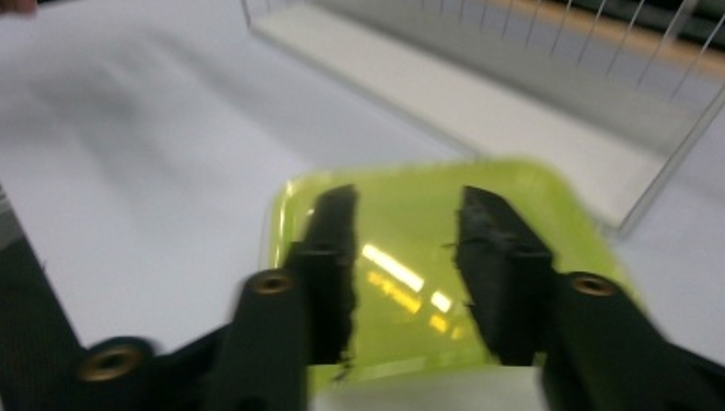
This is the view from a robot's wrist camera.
farther of the spot at pixel (491, 384) and the spot at pixel (123, 281) - The spot at pixel (123, 281)
farther of the spot at pixel (318, 259) and the spot at pixel (153, 298) - The spot at pixel (153, 298)
farther of the spot at pixel (510, 259) and the spot at pixel (225, 216) - The spot at pixel (225, 216)
the spot at pixel (209, 274) camera distance - 23.5 cm
spatial distance the spot at pixel (491, 384) to the spot at pixel (510, 259) - 14.3 cm
